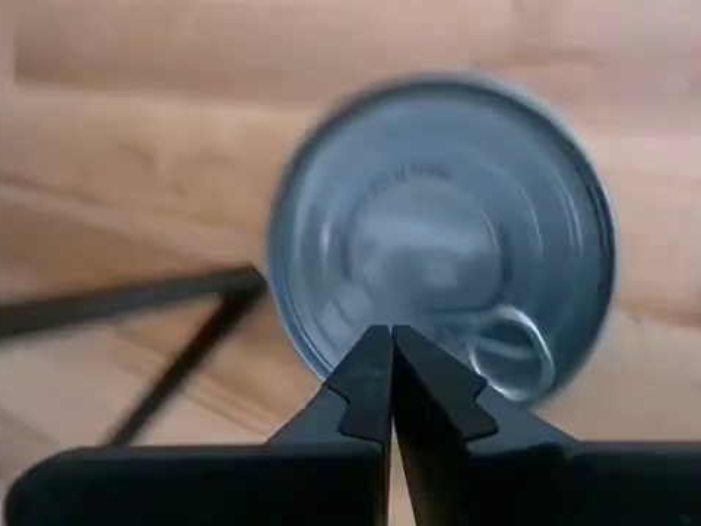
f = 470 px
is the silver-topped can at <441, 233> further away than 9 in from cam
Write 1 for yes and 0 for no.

0

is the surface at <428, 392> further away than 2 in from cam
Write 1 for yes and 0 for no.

1

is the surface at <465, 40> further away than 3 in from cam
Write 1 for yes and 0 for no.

1

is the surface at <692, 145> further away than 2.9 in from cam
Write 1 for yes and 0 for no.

1

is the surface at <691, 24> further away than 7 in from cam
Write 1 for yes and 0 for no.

0

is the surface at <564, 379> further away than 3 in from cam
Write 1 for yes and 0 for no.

1

